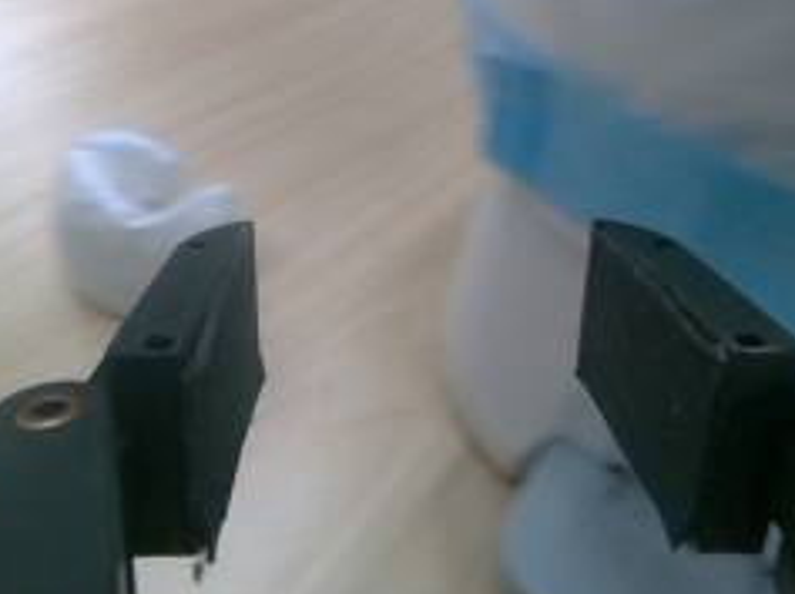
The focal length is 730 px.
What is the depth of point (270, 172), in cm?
26.4
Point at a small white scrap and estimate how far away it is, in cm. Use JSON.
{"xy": [129, 216], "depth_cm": 19.0}
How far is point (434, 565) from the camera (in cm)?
17.8
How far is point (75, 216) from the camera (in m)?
0.192
